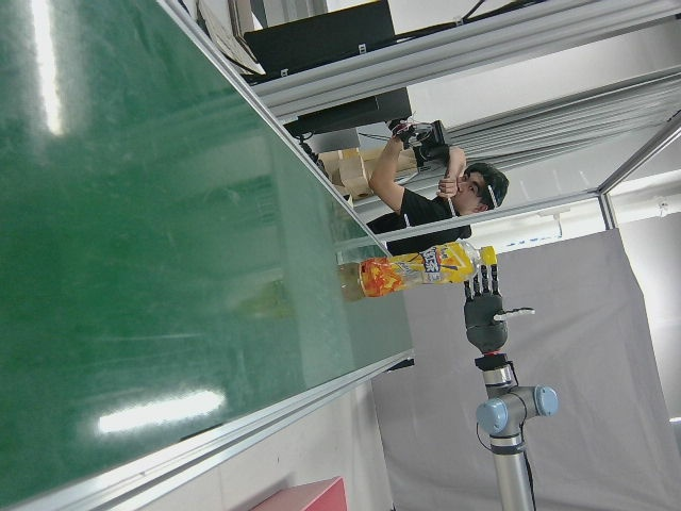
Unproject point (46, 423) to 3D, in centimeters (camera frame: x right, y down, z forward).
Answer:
(-9.5, 5.4, 15.7)

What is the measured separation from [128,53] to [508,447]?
1196 millimetres

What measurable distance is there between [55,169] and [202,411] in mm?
137

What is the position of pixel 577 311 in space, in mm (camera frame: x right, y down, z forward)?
(785, 188, 1640)

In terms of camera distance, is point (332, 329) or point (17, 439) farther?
point (332, 329)

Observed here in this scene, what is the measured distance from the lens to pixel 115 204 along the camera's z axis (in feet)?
0.70

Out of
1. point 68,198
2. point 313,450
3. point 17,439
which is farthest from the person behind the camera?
point 313,450

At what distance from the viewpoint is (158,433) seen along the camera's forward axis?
0.697 feet

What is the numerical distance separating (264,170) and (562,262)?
148.8cm

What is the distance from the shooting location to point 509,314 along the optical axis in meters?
1.33

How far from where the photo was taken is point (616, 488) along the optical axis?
1.54 m

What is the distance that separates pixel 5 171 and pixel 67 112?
4.6 centimetres

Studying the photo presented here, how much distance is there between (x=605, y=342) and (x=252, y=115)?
5.104 ft

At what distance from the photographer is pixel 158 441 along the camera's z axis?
0.695ft

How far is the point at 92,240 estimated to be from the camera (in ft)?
0.64

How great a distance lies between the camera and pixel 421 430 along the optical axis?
169.4 centimetres

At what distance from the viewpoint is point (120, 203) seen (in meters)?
0.22

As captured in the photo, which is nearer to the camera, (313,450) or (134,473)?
(134,473)

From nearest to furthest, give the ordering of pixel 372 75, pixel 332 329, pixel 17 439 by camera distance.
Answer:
pixel 17 439
pixel 332 329
pixel 372 75

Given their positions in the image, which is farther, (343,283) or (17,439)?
(343,283)

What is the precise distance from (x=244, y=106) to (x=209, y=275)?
0.19 metres

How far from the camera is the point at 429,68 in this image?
0.65 meters

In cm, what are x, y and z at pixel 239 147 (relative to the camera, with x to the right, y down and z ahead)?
(-8.0, -8.4, 38.4)
